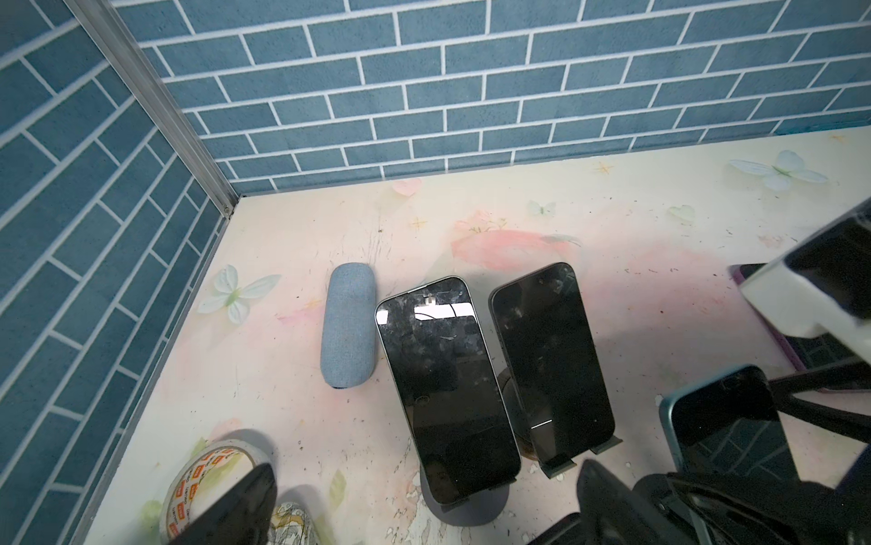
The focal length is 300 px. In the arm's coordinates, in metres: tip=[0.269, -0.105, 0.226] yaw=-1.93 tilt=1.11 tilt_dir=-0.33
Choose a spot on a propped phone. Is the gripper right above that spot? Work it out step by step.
Propped phone: pixel (428, 320)
Where the gripper would land: (437, 519)
Offset right in the picture ≈ 0.000 m
Offset up in the picture ≈ 0.103 m
Picture right, in the arm's axes = (cos(yaw), sin(yaw)) = (cos(-1.93), sin(-1.93)) = (-0.352, -0.936)
Picture up, in the arm's axes = (-sin(yaw), cos(yaw)) = (0.936, -0.352)
Move = offset right · picture right + offset up · picture up = 0.000 · (-0.352, -0.936) + 0.103 · (0.936, -0.352) = (0.096, -0.036) m
Goal = tip + move = (0.269, -0.105) + (0.096, -0.036) = (0.365, -0.141) m
Distance to move = √(0.096² + (-0.036)²) = 0.103 m
Lined up (within 0.02 m)? 0.103 ≥ 0.02, so no
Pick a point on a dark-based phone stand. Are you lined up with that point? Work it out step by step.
Dark-based phone stand: pixel (461, 517)
Where the gripper would land: (437, 519)
Offset right in the picture ≈ 0.021 m
Offset up in the picture ≈ 0.000 m
Picture right, in the arm's axes = (cos(yaw), sin(yaw)) = (cos(-1.93), sin(-1.93)) = (-0.352, -0.936)
Picture up, in the arm's axes = (-sin(yaw), cos(yaw)) = (0.936, -0.352)
Move = offset right · picture right + offset up · picture up = 0.021 · (-0.352, -0.936) + 0.000 · (0.936, -0.352) = (-0.007, -0.020) m
Goal = tip + move = (0.269, -0.105) + (-0.007, -0.020) = (0.262, -0.125) m
Distance to move = √((-0.007)² + (-0.020)²) = 0.021 m
Lined up (within 0.02 m)? 0.021 ≥ 0.02, so no
